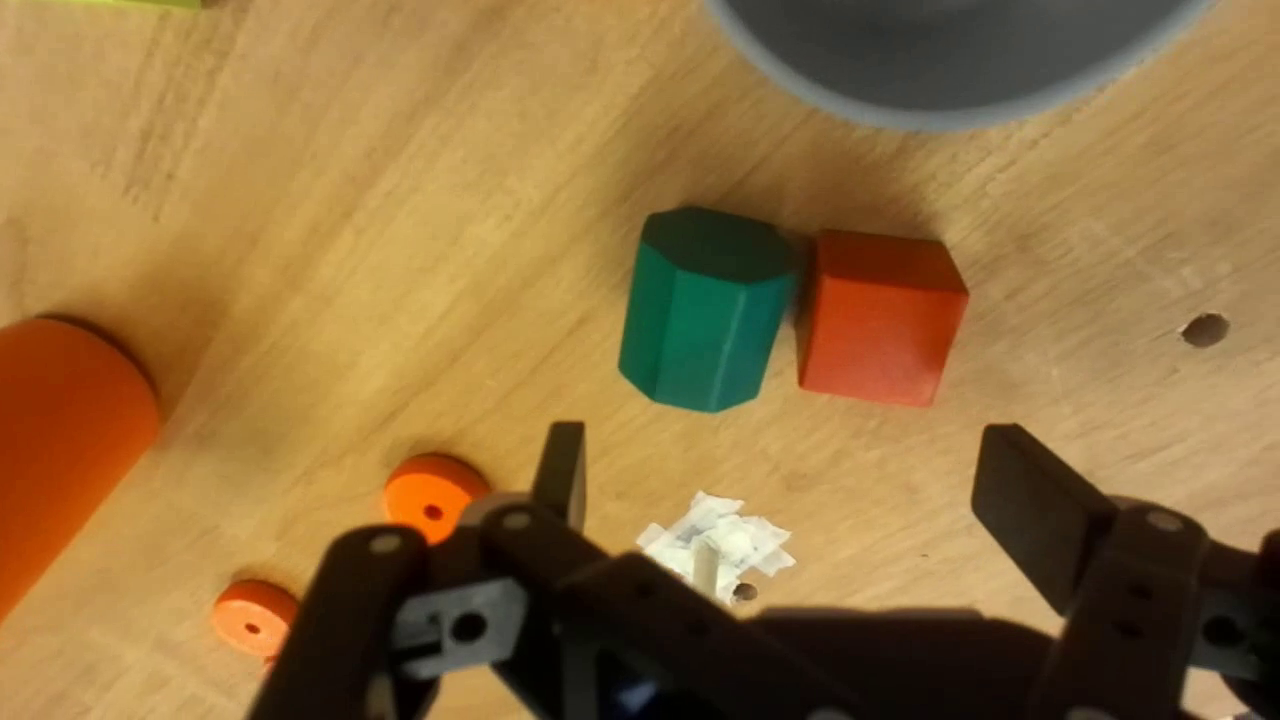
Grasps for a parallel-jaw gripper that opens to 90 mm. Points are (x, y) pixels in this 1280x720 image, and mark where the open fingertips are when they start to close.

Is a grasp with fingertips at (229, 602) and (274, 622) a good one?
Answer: No

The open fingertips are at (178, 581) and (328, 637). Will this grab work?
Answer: Yes

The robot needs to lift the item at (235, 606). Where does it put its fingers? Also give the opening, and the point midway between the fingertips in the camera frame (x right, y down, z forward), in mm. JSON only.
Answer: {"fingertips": [[197, 585], [306, 631]], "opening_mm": 49, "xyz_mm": [-166, 104, 313]}

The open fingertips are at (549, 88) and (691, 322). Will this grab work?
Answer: No

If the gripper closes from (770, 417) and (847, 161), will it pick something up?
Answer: Yes

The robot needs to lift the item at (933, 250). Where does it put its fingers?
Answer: [[769, 414], [772, 145]]

